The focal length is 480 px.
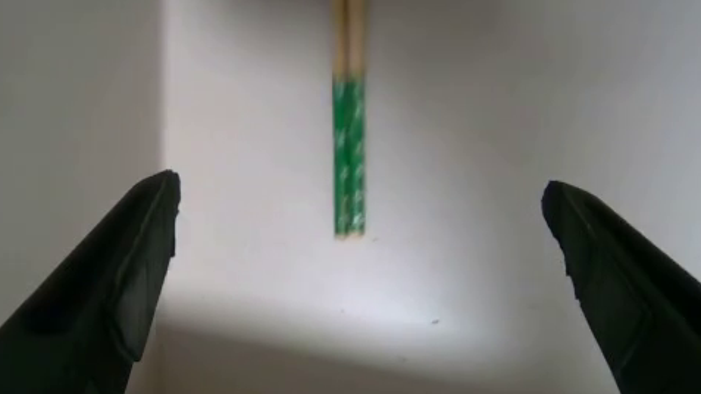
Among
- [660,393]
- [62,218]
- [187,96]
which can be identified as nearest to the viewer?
[660,393]

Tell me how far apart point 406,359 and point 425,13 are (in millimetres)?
171

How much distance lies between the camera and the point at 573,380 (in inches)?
9.71

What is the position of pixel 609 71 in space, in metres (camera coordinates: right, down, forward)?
(0.112, -0.054, 0.213)

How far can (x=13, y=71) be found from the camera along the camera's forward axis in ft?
0.441

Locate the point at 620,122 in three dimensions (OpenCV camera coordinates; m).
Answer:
(0.119, -0.033, 0.217)

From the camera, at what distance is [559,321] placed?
23.9 cm

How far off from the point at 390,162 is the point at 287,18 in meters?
0.080

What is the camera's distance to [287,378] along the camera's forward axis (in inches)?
10.33

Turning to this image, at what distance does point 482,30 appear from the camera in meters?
0.213

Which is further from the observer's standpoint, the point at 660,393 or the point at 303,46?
the point at 303,46

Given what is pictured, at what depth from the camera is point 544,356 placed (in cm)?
24.5

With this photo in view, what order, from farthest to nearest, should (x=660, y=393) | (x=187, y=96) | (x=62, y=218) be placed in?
(x=187, y=96)
(x=62, y=218)
(x=660, y=393)

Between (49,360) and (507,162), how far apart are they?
20.0cm

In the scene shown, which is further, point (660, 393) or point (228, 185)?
point (228, 185)

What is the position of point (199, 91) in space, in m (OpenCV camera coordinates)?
(-0.071, -0.049, 0.224)

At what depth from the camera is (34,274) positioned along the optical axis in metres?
0.154

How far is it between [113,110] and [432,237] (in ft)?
0.500

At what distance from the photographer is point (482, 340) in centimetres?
24.6

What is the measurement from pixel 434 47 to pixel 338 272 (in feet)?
0.383

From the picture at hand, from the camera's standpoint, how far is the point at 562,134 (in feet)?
0.723

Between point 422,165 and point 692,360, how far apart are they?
0.159 metres

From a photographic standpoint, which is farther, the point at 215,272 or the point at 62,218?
the point at 215,272
